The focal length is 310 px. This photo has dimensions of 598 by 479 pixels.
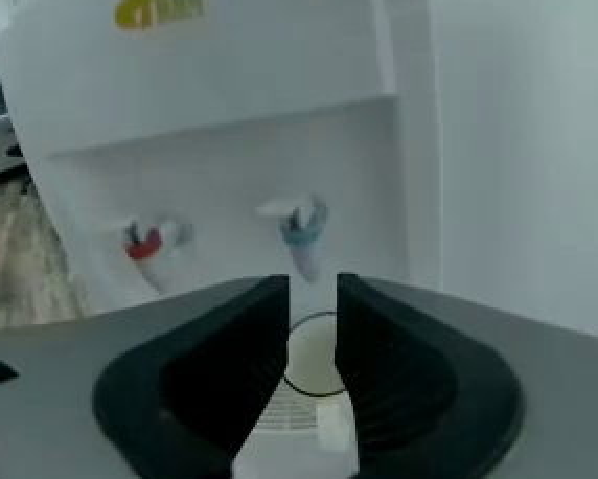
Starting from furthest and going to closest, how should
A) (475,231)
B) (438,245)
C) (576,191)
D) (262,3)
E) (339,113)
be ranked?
(475,231)
(576,191)
(438,245)
(339,113)
(262,3)

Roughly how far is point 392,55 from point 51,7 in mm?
210

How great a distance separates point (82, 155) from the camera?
200mm

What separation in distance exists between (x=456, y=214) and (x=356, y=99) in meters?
0.305

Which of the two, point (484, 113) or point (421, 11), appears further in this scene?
point (484, 113)

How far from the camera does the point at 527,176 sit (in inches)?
12.58

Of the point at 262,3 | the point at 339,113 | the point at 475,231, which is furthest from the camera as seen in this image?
the point at 475,231

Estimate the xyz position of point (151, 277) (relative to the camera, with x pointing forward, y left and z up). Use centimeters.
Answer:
(22.0, 10.1, -3.0)

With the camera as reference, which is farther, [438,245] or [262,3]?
[438,245]

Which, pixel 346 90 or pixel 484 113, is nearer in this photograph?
pixel 346 90

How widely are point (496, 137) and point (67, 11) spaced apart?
0.416 metres

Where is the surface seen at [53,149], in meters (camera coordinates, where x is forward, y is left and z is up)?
(0.186, 0.172, 0.049)

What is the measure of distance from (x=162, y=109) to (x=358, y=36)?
0.392 feet

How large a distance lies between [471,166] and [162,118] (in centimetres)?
34.6

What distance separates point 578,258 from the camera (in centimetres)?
32.5

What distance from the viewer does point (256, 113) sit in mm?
163

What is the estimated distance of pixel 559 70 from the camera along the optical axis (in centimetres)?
23.1

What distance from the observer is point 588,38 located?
7.59 inches

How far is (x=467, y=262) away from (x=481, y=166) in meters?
0.146

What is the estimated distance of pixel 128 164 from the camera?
0.215 m

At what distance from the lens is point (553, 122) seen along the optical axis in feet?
0.875

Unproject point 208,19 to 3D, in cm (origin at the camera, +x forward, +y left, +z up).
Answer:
(13.2, 5.0, 10.9)

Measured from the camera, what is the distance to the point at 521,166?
317mm
